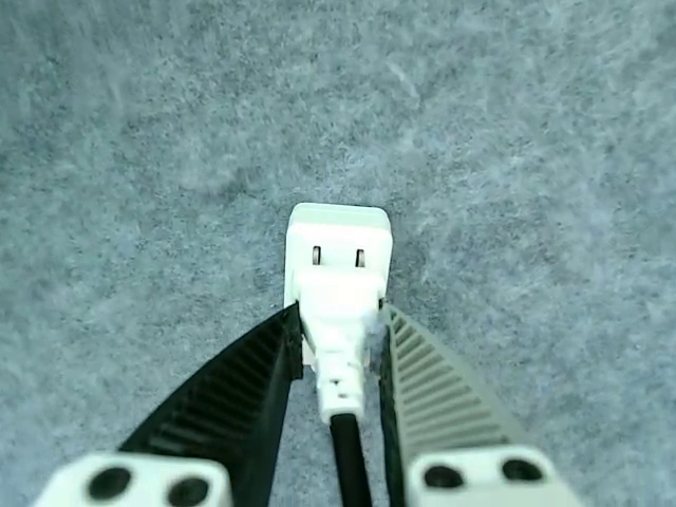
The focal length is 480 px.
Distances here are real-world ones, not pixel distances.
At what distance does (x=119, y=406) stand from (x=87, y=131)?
81mm

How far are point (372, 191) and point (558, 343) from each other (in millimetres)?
65

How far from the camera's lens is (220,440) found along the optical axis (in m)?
0.09

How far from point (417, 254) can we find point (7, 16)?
8.7 cm

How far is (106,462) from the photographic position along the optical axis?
2.96 inches

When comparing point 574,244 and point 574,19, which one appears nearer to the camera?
point 574,19

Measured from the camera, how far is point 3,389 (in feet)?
0.43

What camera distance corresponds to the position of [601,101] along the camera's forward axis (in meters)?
0.09

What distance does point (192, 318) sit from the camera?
116 millimetres

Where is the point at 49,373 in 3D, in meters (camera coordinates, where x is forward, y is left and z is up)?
(0.127, 0.077, -0.032)

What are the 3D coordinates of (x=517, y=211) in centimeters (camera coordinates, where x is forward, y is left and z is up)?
(9.9, -3.7, 0.9)

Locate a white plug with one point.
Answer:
(338, 349)

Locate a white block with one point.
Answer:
[338,247]

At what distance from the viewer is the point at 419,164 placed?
93mm

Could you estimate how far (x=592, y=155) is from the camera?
0.09 meters

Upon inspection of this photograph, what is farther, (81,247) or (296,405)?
(296,405)

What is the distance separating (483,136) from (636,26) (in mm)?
29

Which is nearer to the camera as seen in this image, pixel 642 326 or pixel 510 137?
pixel 510 137

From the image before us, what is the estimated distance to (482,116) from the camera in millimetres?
88
